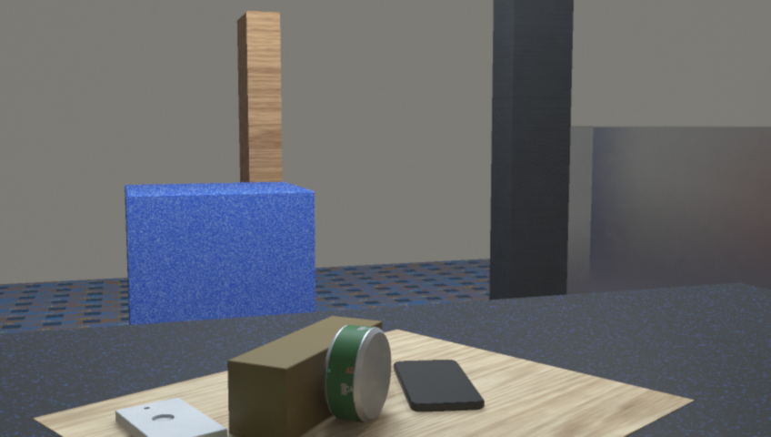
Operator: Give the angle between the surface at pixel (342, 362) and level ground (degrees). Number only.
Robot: 62
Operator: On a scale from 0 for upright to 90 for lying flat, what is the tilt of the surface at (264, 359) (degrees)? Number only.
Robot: 90
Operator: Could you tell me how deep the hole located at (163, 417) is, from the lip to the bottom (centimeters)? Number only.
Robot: 0.3
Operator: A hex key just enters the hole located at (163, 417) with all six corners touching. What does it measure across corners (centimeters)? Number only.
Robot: 2.0
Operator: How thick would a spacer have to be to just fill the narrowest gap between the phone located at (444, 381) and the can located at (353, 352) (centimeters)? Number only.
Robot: 2.4
